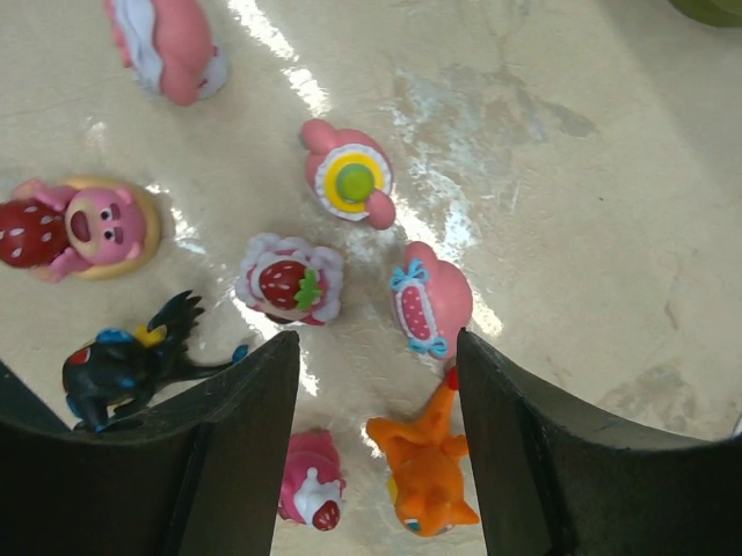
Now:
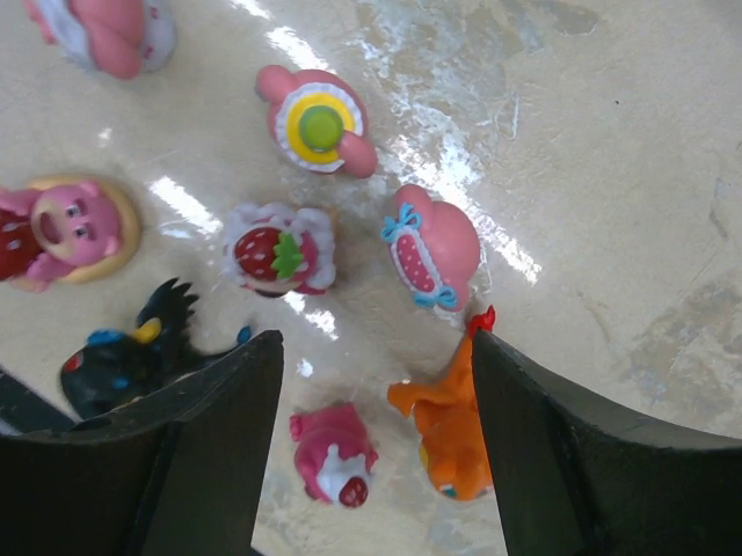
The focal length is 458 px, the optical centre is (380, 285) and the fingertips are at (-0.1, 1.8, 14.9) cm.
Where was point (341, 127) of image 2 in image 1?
[373, 184]
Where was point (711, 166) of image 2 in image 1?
[670, 265]
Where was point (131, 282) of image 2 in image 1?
[139, 286]
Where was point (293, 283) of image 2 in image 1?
[304, 313]
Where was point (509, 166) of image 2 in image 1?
[504, 237]
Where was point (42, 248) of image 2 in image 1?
[69, 243]
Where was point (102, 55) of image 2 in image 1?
[168, 83]
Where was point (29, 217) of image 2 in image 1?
[64, 213]
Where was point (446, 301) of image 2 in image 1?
[438, 351]
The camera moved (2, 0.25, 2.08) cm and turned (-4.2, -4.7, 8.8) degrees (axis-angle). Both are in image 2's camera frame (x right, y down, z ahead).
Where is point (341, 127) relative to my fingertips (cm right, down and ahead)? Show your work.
Match in image 1: (373, 184)
Lens distortion: small
With the camera's turn undone = (373, 184) rotated by (4.2, 4.7, -8.8) degrees = (392, 148)
Parallax in x = 392 - 341 = 51 px
Pixels from centre = 392 - 380 = 12 px
Depth = (focal length * move right - pixels from centre * move ahead) / parallax = (458 * 2 - 12 * 2.08) / 51 = (916 - 24.96) / 51 = 891.04 / 51 = 17.5 cm
Right of the camera = (x - centre x) * depth / focal length = (341 - 380) * 17.5 / 458 = -1.5 cm
Down from the camera = (y - centre y) * depth / focal length = (127 - 285) * 17.5 / 458 = -6.0 cm
Offset = (right, down, depth) - fingertips = (-1.5, -6.0, 17.5) - (-0.1, 1.8, 14.9) = (-1.4, -7.8, 2.6) cm
Between the fingers? no
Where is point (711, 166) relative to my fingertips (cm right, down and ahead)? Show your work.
Match in image 1: (670, 265)
Lens distortion: small, but the parallax is too slight for a reliable depth
Estimated depth: about 23.3 cm
Right of the camera: about 17.1 cm
Down from the camera: about -6.2 cm
Offset = (right, down, depth) - fingertips = (17.1, -6.2, 23.3) - (-0.1, 1.8, 14.9) = (17.2, -8.0, 8.4) cm
Between the fingers? no
